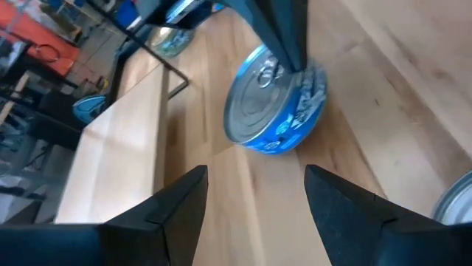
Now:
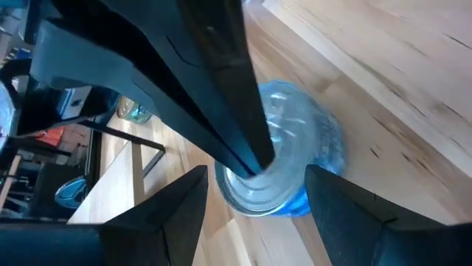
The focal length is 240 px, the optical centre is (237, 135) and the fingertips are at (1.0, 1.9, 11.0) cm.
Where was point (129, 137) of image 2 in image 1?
[162, 60]
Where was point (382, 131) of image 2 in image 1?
[388, 87]
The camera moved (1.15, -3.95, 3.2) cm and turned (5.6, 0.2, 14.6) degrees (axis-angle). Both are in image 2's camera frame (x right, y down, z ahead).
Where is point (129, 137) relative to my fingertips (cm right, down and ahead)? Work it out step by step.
Same point in image 1: (162, 60)
Lens distortion: small
Without the rotation = (162, 60) rotated by (-5.6, -0.2, -14.6) degrees = (149, 106)
Parallax in y = 106 - 137 = -31 px
Pixels from centre = 106 - 135 = -29 px
Depth = (focal length * move down - pixels from centre * move ahead) / parallax = (240 * (-3.95) - (-29) * 3.2) / (-31) = (-948 - (-92.8)) / (-31) = -855.2 / (-31) = 27.6 cm
Right of the camera = (x - centre x) * depth / focal length = (129 - 237) * 27.6 / 240 = -12.4 cm
Down from the camera = (y - centre y) * depth / focal length = (137 - 135) * 27.6 / 240 = 0.2 cm
Offset = (right, down, depth) - fingertips = (-12.4, 0.2, 27.6) - (1.0, 1.9, 11.0) = (-13.4, -1.7, 16.6) cm
Would closing now pinch that exact spot? no
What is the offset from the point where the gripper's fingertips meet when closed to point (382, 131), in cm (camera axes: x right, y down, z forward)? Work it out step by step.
Same point in image 1: (388, 87)
Lens distortion: small
Without the rotation = (388, 87) rotated by (-5.6, -0.2, -14.6) degrees = (370, 76)
Parallax in y = 76 - 131 = -55 px
Pixels from centre = 76 - 135 = -59 px
Depth = (focal length * move down - pixels from centre * move ahead) / parallax = (240 * (-3.95) - (-59) * 3.2) / (-55) = (-948 - (-188.8)) / (-55) = -759.2 / (-55) = 13.8 cm
Right of the camera = (x - centre x) * depth / focal length = (382 - 237) * 13.8 / 240 = 8.3 cm
Down from the camera = (y - centre y) * depth / focal length = (131 - 135) * 13.8 / 240 = -0.2 cm
Offset = (right, down, depth) - fingertips = (8.3, -0.2, 13.8) - (1.0, 1.9, 11.0) = (7.3, -2.1, 2.8) cm
Would closing now pinch that exact spot? no
